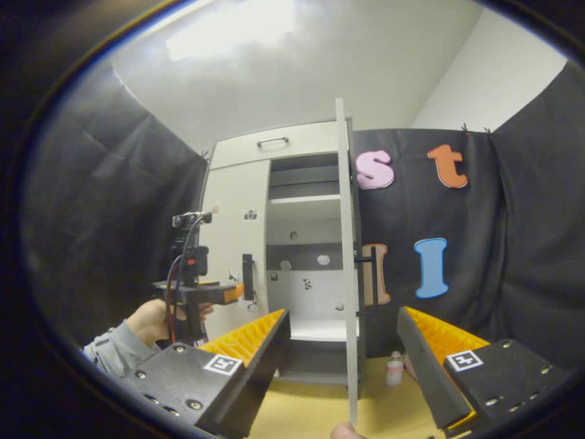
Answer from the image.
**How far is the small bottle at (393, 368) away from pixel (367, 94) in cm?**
257.1

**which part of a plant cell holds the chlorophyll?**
the chloroplasts

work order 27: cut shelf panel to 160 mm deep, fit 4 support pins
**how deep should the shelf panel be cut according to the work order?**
the shelf panel should be cut to 160 mm deep.

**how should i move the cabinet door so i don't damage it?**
hold its handle and swing it gently

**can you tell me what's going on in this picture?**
a gripper with orange-yellow fingers faces a pale cabinet with one door open, while someone's hand holds another device on the left and colorful letters hang on a black curtain.

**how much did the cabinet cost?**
i can't tell the price of the cabinet from a photo.

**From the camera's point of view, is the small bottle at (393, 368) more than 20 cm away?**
Yes

